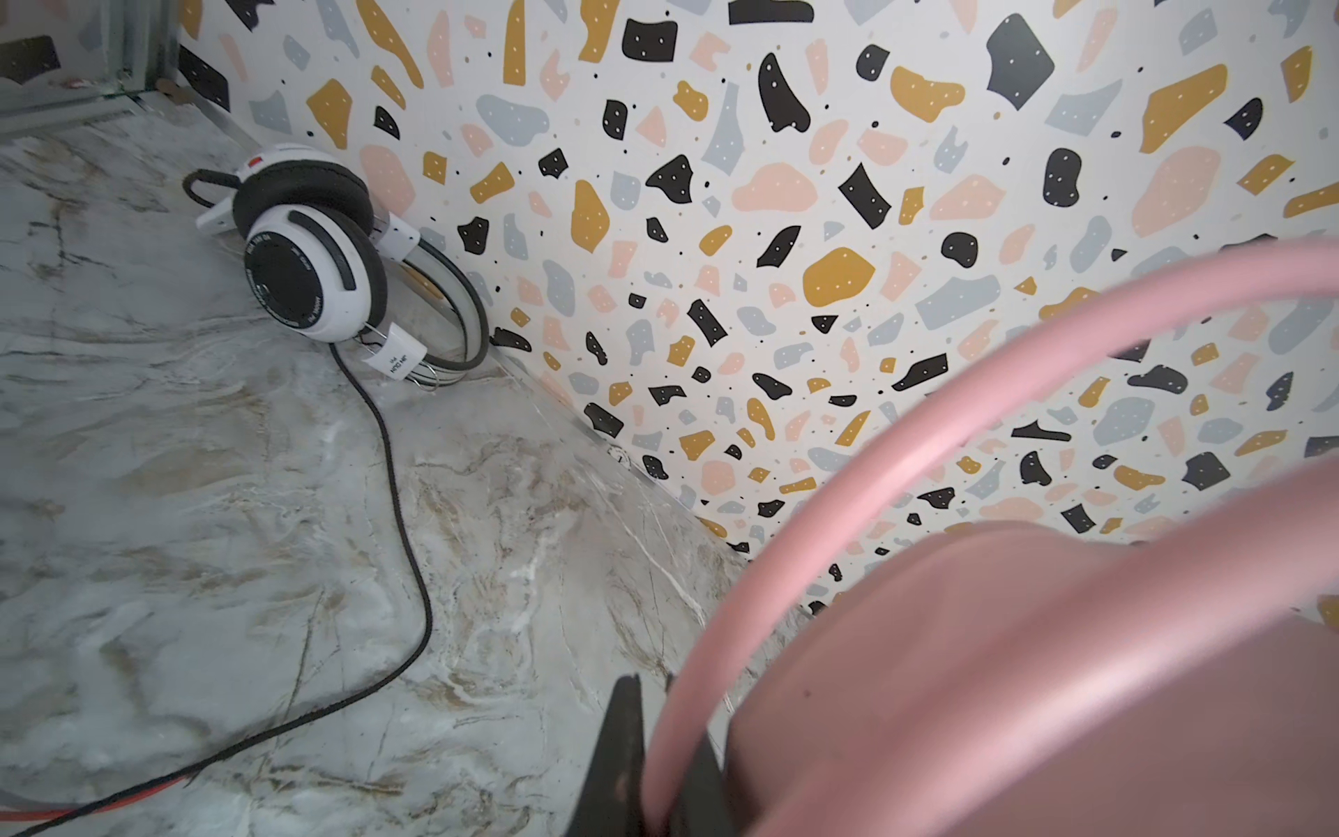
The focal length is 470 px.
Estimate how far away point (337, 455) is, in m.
0.381
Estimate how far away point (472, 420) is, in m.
0.486
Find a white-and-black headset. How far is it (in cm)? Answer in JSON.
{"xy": [300, 204], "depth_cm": 35.7}
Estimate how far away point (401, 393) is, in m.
0.445
